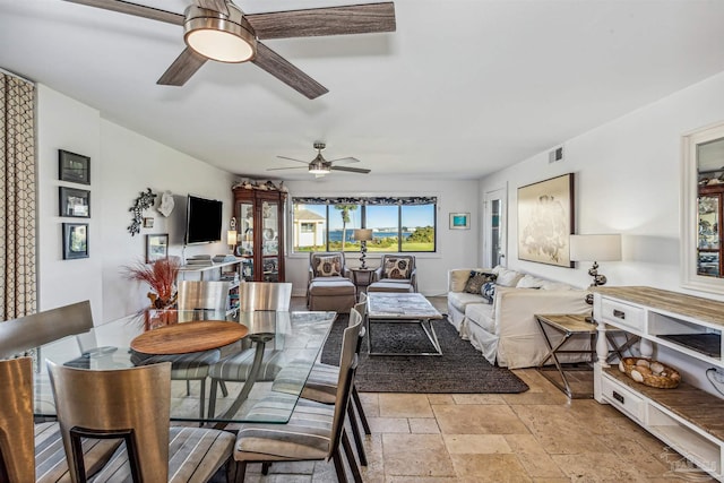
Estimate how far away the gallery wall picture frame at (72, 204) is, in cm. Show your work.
Endpoints: (58, 202), (90, 202)
True size ≈ 25.5 cm
Size in the image = 90 − 58 = 32 px
Focal length ≈ 360 px
Depth = focal length × true size ÷ size in the image = 360 × 25.5 ÷ 32 = 286.9 cm
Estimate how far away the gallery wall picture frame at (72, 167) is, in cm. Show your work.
Endpoints: (74, 152), (74, 183)
True size ≈ 24.4 cm
Size in the image = 183 − 152 = 31 px
Depth = focal length × true size ÷ size in the image = 360 × 24.4 ÷ 31 = 283.4 cm
